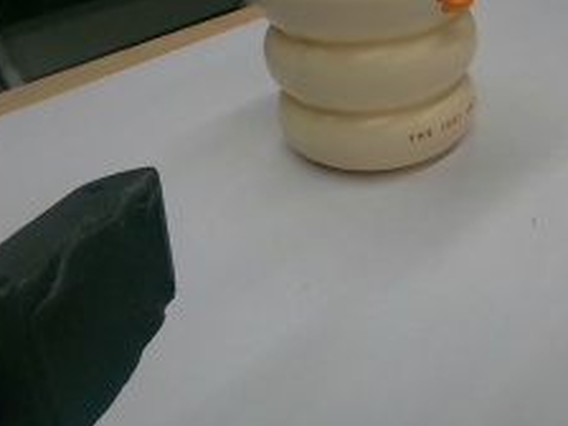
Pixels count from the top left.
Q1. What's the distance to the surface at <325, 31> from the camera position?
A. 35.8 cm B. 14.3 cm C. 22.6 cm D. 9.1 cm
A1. C.

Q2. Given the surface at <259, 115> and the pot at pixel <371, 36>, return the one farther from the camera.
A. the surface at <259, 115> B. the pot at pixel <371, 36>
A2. A.

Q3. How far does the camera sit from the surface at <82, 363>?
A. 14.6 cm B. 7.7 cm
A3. B.

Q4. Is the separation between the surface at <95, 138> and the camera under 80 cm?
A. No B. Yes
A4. B.

